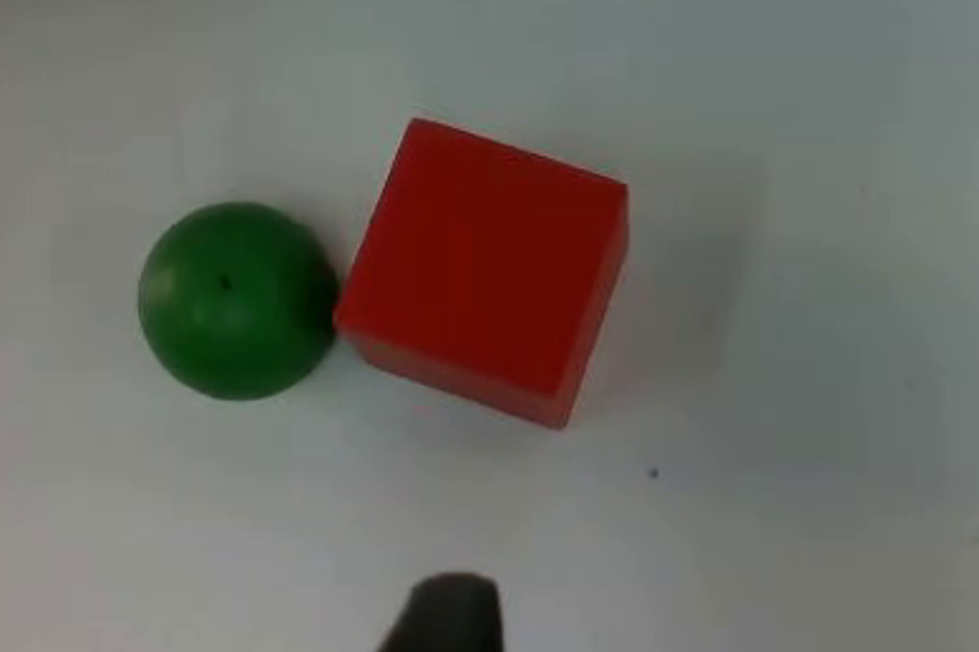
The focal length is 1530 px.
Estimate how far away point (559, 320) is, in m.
0.32
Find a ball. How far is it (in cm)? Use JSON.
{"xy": [240, 300], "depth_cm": 32.6}
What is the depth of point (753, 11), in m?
0.39
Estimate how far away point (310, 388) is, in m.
0.36
